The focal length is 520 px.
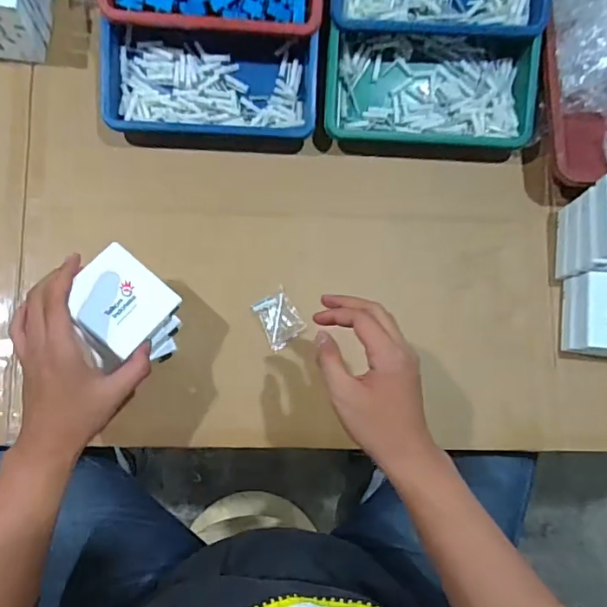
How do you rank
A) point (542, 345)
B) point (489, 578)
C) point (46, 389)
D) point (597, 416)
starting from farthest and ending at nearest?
1. point (597, 416)
2. point (542, 345)
3. point (46, 389)
4. point (489, 578)

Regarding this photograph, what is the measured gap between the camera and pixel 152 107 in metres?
0.622

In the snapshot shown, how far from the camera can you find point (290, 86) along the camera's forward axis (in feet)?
2.105

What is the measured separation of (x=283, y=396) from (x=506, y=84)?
1.475 feet

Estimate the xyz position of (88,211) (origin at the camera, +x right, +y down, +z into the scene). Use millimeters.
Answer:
(-256, -106, 615)

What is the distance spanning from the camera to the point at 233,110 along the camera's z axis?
63.3 cm

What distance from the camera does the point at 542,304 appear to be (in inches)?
24.93

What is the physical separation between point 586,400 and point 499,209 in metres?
0.362

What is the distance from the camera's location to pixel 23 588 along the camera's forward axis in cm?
36.8

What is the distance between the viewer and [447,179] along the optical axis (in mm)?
675

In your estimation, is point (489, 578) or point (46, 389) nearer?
point (489, 578)

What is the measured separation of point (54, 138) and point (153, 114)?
12.4 cm

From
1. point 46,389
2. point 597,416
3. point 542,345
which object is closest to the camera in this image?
point 46,389

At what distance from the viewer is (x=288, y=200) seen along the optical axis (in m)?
0.643

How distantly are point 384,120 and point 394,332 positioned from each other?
1.043ft

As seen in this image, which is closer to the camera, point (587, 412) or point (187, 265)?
point (187, 265)

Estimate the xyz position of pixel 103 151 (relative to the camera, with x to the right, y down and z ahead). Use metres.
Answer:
(-0.241, -0.178, 0.633)

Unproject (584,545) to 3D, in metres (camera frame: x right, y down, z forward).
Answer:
(0.725, 0.631, 1.311)

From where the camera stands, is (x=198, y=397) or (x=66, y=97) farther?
(x=66, y=97)

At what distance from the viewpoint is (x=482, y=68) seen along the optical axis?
2.165ft

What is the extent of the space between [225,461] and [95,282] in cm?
86.1

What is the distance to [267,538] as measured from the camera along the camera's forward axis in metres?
0.441

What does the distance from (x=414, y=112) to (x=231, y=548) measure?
0.526 metres
